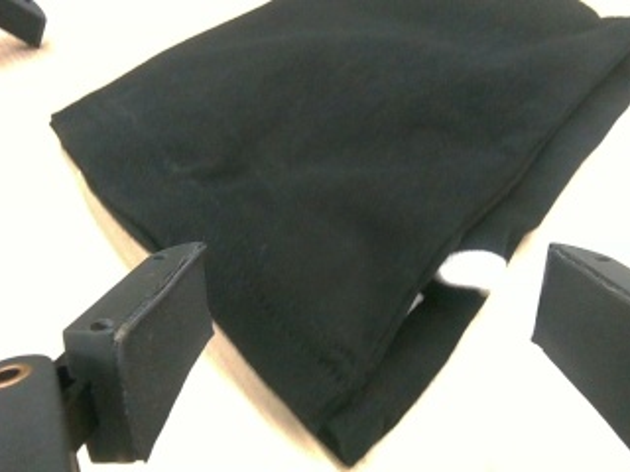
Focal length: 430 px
Operator: Is pixel column 6, row 122 nearer to the camera than pixel column 284, row 244, or the other way round?
Robot: Pixel column 284, row 244 is the nearer one.
Operator: From the camera's point of view, is pixel column 254, row 441 or pixel column 115, row 321 farther away?
Robot: Pixel column 254, row 441, by depth.
Operator: Between pixel column 103, row 205 and pixel column 481, row 132, how far is it?
Robot: approx 142 mm
Operator: If you measured straight from pixel column 284, row 244 to pixel column 363, row 118 with a ruler, what would you get?
Robot: 59 mm
Operator: How far from the camera would you say pixel column 103, row 205 is?
Robot: It's 161 mm away.
